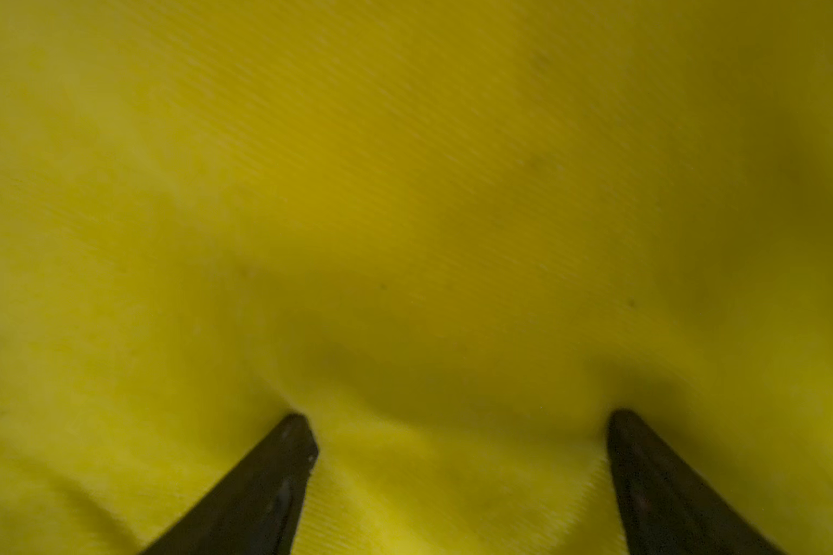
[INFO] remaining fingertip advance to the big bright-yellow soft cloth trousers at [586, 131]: 16 mm.
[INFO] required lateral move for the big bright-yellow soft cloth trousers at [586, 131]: Right.
